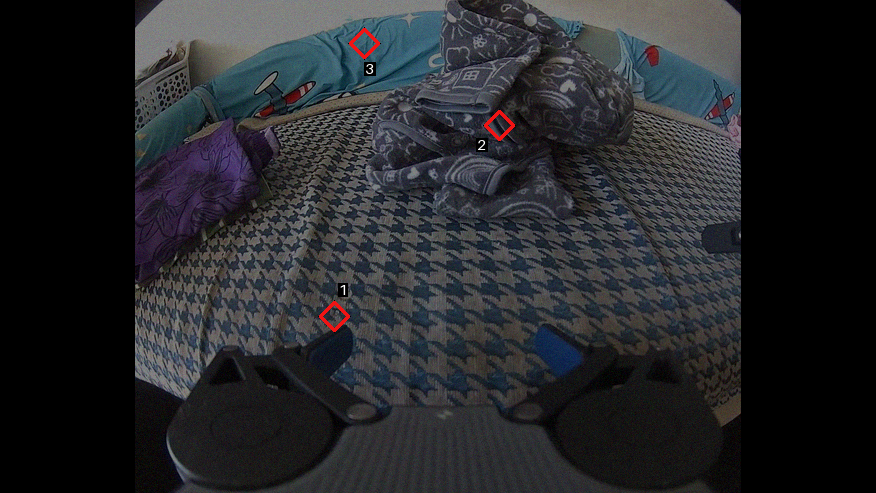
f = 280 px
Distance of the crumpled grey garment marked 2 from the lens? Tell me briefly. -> 224 millimeters, roughly.
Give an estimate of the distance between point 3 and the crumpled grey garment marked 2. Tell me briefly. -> Looks like 410 millimeters.
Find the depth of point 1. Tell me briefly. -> Point 1 sits about 191 millimeters away.
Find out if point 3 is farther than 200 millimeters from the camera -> Yes.
